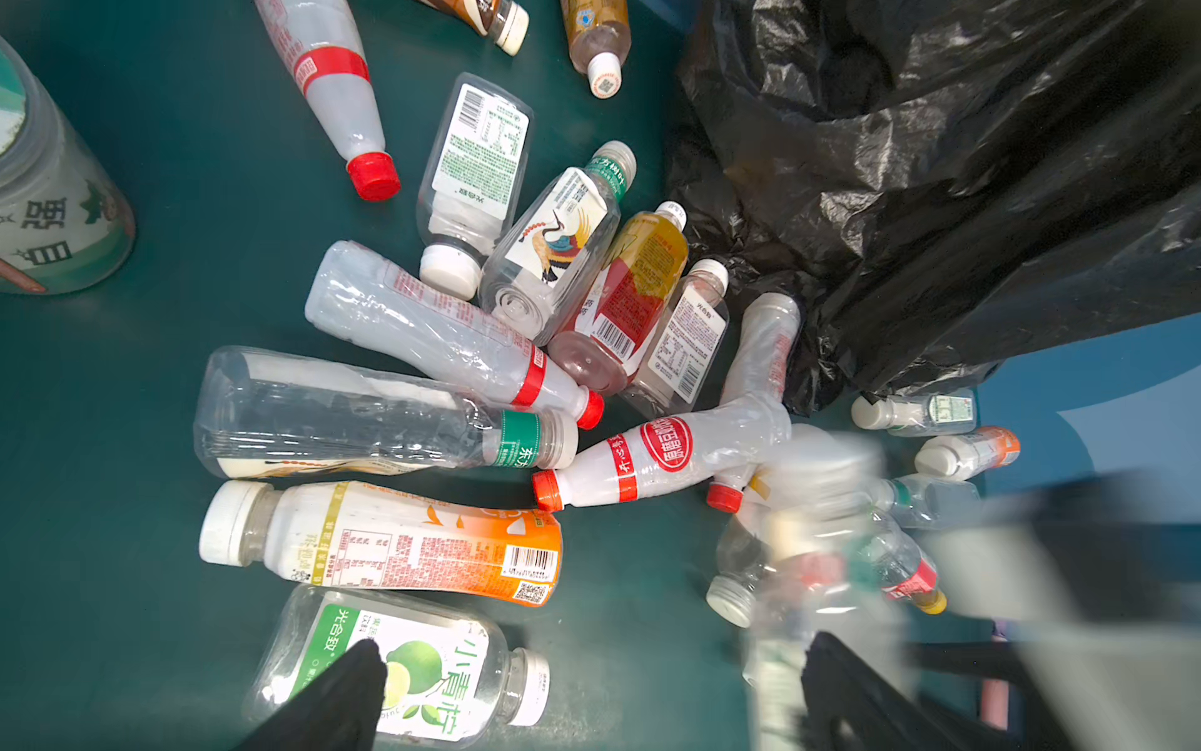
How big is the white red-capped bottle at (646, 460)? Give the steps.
Physical size ≈ 20.7 cm
Edges: (536, 498), (787, 414)
Size in the image = sqrt((787 - 536)^2 + (498 - 414)^2) = 265 px
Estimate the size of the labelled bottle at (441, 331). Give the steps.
Physical size ≈ 19.9 cm
Edges: (315, 276), (603, 402)
Size in the image = sqrt((603 - 315)^2 + (402 - 276)^2) = 314 px
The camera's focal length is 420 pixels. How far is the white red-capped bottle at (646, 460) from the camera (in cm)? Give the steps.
Depth = focal length * physical size / size in the image = 420 * 20.7 / 265 = 32.8 cm
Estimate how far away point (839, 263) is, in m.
0.359
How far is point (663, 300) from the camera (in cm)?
34.0
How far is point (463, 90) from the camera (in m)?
0.304
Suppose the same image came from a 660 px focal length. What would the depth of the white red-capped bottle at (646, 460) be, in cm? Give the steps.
Depth = focal length * physical size / size in the image = 660 * 20.7 / 265 = 51.6 cm
